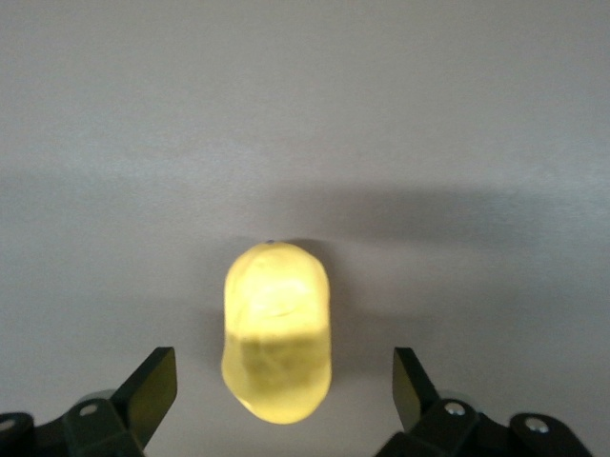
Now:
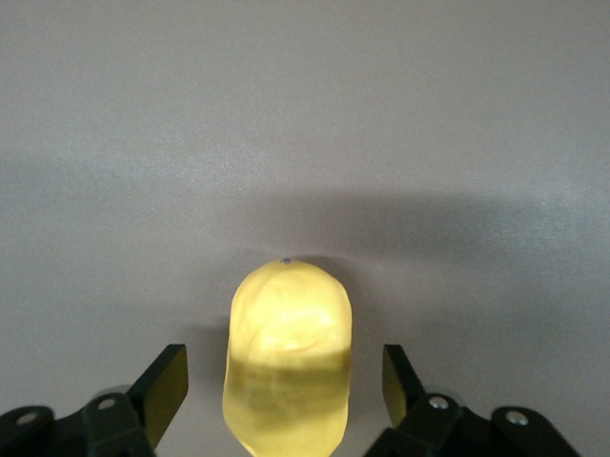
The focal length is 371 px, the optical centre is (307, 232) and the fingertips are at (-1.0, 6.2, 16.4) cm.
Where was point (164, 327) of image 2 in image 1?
[166, 310]
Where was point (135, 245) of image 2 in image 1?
[141, 237]
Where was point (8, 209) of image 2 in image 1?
[30, 211]
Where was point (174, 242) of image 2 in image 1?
[175, 232]
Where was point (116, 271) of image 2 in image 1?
[126, 261]
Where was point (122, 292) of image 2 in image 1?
[131, 280]
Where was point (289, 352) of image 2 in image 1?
[274, 316]
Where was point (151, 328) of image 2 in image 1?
[153, 312]
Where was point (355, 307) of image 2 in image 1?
[339, 284]
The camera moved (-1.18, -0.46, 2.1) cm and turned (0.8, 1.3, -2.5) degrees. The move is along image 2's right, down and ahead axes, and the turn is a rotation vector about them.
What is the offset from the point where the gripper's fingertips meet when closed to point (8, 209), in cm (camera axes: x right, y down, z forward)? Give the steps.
Same point in image 1: (30, 211)
Lens distortion: small
Corrected for the turn = (30, 211) rotated by (-0.8, -1.3, 2.5) degrees = (18, 203)
Disparity in x = 18 - 8 = 10 px
Pixels from centre = 18 - 307 = -289 px
Depth = (focal length * move right - pixels from centre * move ahead) / disparity = (371 * (-1.18) - (-289) * 2.1) / 10 = (-437.78 - (-606.9)) / 10 = 169.12 / 10 = 16.9 cm
Right of the camera: about -13.8 cm
Down from the camera: about -1.0 cm
From the fingertips = (right, down, depth) - fingertips = (-13.8, -1.0, 16.9) - (-1.0, 6.2, 16.4) = (-12.8, -7.2, 0.5) cm
Between the fingers? no
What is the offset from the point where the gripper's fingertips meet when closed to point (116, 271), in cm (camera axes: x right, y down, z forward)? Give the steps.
Same point in image 1: (126, 261)
Lens distortion: small
Corrected for the turn = (126, 261) rotated by (-0.8, -1.3, 2.5) degrees = (114, 258)
Disparity in y = 258 - 271 = -13 px
Pixels from centre = 258 - 232 = 26 px
Depth = (focal length * move down - pixels from centre * move ahead) / disparity = (371 * (-0.46) - 26 * 2.1) / (-13) = (-170.66 - 54.6) / (-13) = -225.26 / (-13) = 17.3 cm
Right of the camera: about -9.0 cm
Down from the camera: about 1.9 cm
From the fingertips = (right, down, depth) - fingertips = (-9.0, 1.9, 17.3) - (-1.0, 6.2, 16.4) = (-8.0, -4.3, 0.9) cm
Between the fingers? no
